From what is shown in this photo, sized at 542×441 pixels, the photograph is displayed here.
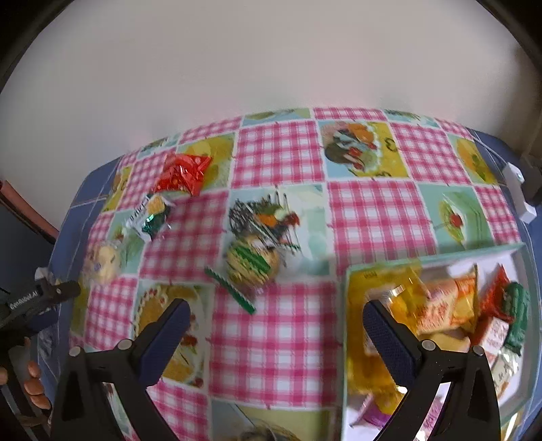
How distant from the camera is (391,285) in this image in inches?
5.28

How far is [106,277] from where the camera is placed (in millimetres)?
202

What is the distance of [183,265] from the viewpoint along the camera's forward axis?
23.6cm

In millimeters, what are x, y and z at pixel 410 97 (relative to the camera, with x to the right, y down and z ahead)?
(250, -260, 255)

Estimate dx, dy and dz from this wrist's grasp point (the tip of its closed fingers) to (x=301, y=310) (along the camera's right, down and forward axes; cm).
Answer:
(2.5, 3.2, 6.1)

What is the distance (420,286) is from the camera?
0.448ft

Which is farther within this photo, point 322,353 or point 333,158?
point 333,158

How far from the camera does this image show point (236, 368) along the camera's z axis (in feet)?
0.569

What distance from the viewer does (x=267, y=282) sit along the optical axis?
20.6 centimetres

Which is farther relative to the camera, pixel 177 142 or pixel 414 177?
pixel 177 142

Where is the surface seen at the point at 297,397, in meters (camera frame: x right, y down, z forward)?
(0.021, 0.147, 0.152)

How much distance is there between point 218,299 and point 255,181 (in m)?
0.157

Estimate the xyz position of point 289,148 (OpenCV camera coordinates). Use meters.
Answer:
(0.021, -0.131, 0.283)

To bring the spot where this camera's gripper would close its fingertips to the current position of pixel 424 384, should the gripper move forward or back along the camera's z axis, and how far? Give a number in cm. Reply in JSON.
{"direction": "back", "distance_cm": 8.8}

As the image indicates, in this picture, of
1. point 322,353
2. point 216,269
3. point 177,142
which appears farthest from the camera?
point 177,142

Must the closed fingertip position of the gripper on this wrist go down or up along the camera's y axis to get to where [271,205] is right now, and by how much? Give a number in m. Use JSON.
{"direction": "up", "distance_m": 0.077}

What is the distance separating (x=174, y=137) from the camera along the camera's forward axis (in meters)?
0.357

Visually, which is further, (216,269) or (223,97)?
(223,97)

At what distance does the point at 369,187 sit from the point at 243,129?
0.224 metres

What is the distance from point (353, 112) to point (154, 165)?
37.8 cm

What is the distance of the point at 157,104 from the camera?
0.993ft

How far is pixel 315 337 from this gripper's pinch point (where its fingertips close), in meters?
0.081

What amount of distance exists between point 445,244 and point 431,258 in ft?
0.199

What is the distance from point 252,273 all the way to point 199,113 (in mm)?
329

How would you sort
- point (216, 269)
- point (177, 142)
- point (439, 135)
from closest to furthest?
point (216, 269), point (439, 135), point (177, 142)

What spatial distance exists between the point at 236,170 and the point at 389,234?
220 mm

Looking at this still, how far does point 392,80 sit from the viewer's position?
0.237m
